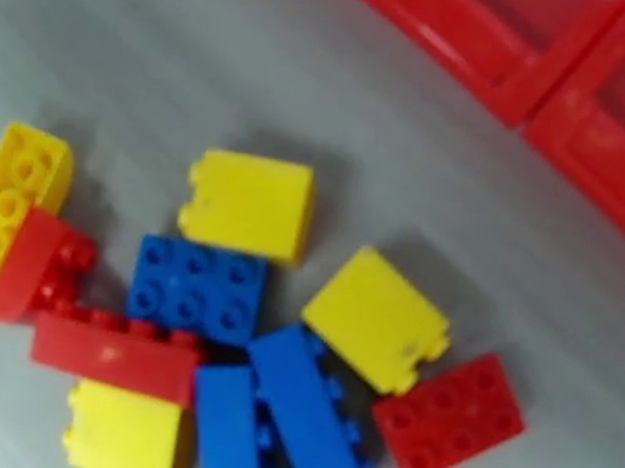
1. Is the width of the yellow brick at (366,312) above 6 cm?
No.
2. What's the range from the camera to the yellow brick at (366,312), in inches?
8.4 in.
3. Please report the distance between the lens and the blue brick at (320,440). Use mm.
203 mm.
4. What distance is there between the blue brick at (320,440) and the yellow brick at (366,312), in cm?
4.5 cm.
